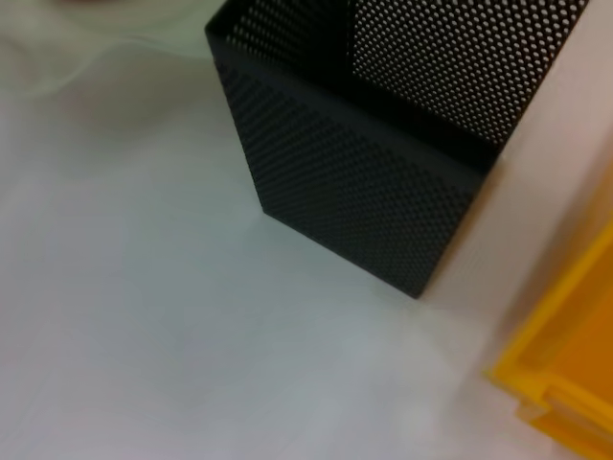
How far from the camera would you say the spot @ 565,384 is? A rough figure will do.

15 cm.

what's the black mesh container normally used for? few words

holding pens and pencils

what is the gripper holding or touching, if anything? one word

nothing

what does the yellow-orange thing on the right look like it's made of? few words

plastic

